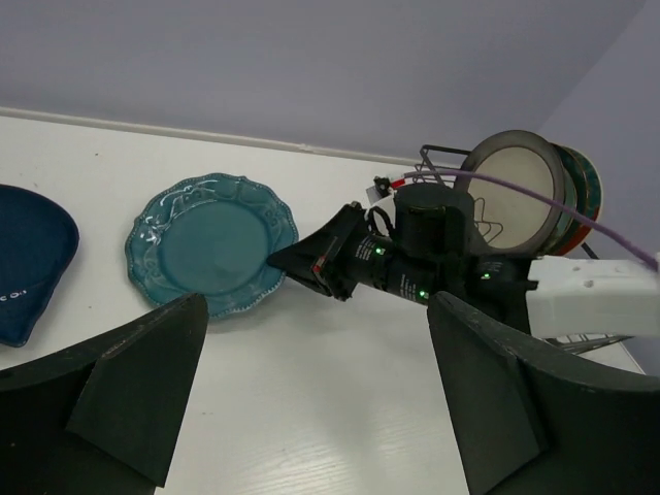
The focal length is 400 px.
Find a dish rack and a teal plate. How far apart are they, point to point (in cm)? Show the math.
Dish rack: pixel (575, 344), depth: about 64.2 cm
Teal plate: pixel (204, 236), depth: about 49.5 cm
Gap in the image plane: about 57.3 cm
Depth gap = 64.2 - 49.5 = 14.7 cm
Total distance = sqrt(gap in the image plane^2 + depth gap^2) = sqrt(57.3^2 + 14.7^2) = 59.2 cm
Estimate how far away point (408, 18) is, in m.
0.658
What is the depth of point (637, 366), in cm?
70.5
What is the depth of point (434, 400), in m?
0.507
